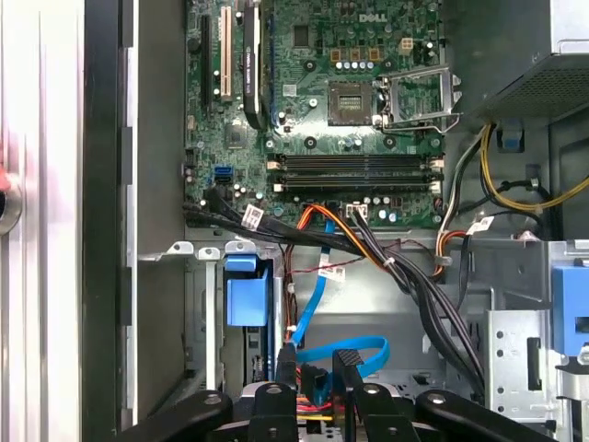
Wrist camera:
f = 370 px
distance camera to the point at (x=483, y=394) (mm) = 221
distance camera to the point at (x=125, y=149) (mm) = 197
distance camera to the point at (x=247, y=298) (mm) = 205
distance camera to the point at (x=274, y=32) (mm) = 352
distance camera to the point at (x=571, y=87) (mm) = 250
distance camera to the point at (x=115, y=273) (mm) = 191
viewer distance to the point at (x=16, y=324) (mm) = 371
